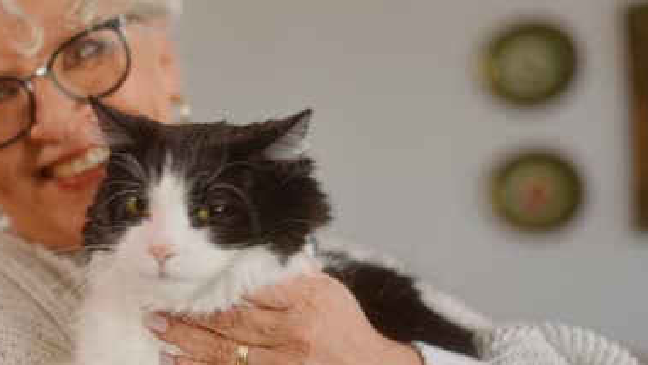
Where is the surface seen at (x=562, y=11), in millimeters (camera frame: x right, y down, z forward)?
(881, -637, 3689)

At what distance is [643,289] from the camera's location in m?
3.50

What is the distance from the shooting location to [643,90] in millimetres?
3445

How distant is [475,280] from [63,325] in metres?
2.85

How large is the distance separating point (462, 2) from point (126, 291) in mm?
3118

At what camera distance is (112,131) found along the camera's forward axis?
1.02m

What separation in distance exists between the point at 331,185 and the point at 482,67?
85cm

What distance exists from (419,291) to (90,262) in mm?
459

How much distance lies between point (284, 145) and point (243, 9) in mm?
3667

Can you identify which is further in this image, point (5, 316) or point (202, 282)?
point (5, 316)

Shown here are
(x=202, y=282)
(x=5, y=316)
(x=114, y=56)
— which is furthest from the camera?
(x=114, y=56)

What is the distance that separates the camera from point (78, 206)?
136cm

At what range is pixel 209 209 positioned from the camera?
978 mm

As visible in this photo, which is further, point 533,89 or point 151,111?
point 533,89

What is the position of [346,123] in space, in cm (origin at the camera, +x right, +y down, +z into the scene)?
(10, -26, 423)

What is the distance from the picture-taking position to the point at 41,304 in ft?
4.06

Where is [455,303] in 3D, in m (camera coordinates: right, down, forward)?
(0.20, 0.18, 1.48)

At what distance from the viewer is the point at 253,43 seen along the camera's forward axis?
4.50 meters

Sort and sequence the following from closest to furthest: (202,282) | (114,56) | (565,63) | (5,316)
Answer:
(202,282) < (5,316) < (114,56) < (565,63)

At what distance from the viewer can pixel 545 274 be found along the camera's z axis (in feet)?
12.3

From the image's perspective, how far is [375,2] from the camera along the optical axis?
4149 mm

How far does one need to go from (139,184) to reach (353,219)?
328cm

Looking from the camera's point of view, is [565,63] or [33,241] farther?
[565,63]
